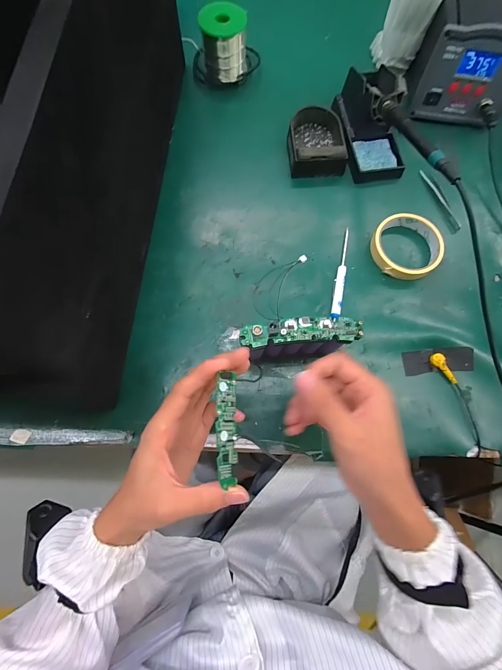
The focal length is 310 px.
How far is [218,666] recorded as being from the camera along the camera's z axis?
28.2 centimetres

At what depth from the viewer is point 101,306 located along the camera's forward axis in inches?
11.19

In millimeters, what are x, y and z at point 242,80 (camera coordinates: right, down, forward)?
(-14, -417, 509)

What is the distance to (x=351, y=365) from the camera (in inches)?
10.22

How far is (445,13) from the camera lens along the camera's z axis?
417 mm

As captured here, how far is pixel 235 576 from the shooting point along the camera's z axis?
1.265 ft

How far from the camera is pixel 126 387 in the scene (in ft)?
1.180

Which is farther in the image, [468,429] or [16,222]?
[468,429]

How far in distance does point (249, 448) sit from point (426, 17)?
0.632 m

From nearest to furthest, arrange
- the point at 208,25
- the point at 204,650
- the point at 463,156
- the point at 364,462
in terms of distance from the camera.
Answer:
1. the point at 364,462
2. the point at 204,650
3. the point at 208,25
4. the point at 463,156

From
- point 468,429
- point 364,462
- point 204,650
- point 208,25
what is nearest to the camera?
point 364,462

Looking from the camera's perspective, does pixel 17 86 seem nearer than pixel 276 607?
Yes

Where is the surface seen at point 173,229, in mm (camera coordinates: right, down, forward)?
(-106, -143, 421)

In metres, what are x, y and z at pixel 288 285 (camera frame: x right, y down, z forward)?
(0.048, -0.064, 0.404)

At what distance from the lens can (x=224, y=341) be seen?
1.248 ft

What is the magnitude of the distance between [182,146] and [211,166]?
2.32 inches

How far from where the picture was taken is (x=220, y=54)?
18.41 inches

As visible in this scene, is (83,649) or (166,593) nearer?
(83,649)

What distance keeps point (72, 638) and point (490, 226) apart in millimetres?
646

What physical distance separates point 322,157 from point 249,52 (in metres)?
0.246

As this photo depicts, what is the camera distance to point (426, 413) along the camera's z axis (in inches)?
14.37

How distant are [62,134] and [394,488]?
1.099 feet

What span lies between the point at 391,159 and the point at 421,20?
0.637 feet
